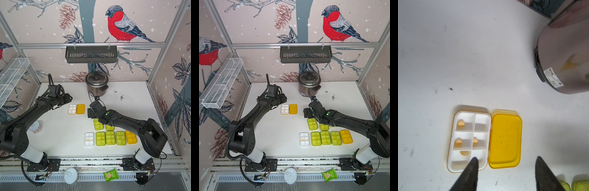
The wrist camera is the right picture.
Question: Ignoring left-right and up-down, how far ahead of the fingers along the gripper's pointing direction is the tray at x=470, y=142? Report lengths in cm. Format: JSON
Answer: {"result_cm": 9.7}

Question: To get my fingers lined up with the tray at x=470, y=142, which way and how far do I move sideways? Report lengths in cm. Format: JSON Positive means right.
Answer: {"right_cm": -6.7}

